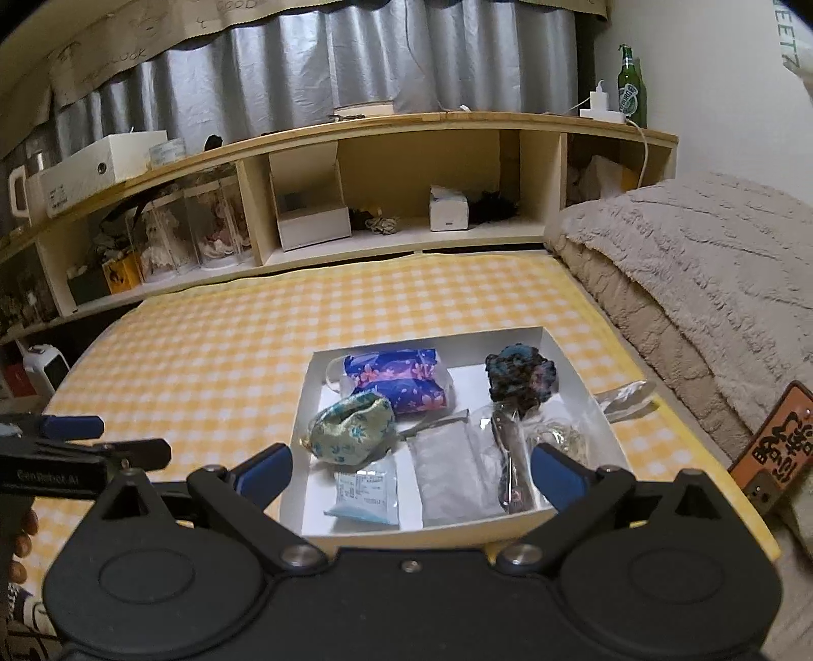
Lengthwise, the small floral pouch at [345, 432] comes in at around 9.5 centimetres.
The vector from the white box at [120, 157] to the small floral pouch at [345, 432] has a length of 81.6 centimetres.
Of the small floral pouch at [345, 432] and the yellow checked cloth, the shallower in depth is the small floral pouch.
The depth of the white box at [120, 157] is 57.0 centimetres.
